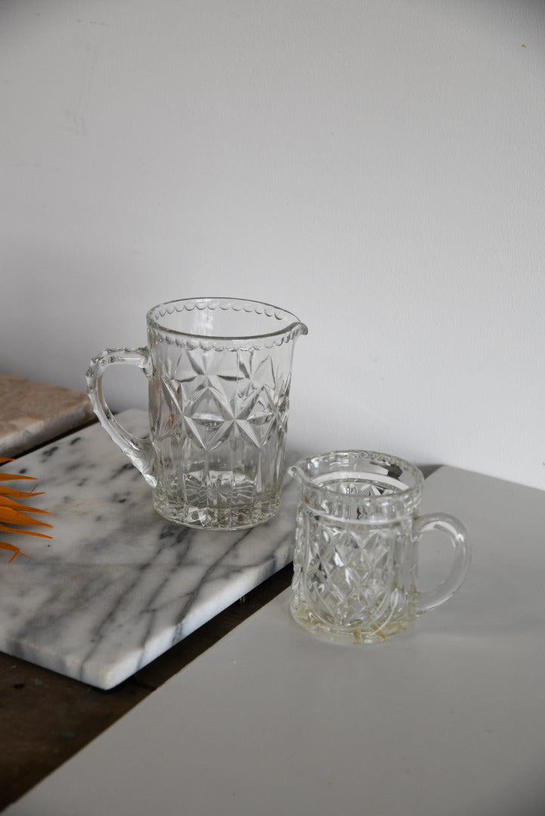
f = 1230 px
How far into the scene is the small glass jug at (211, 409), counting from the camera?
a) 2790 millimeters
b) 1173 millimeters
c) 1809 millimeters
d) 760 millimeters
d) 760 millimeters
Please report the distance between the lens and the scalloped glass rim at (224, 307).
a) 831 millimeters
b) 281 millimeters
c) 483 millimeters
a) 831 millimeters
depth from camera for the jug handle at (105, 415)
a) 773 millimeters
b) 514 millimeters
a) 773 millimeters
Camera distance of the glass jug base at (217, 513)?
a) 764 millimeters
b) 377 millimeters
a) 764 millimeters
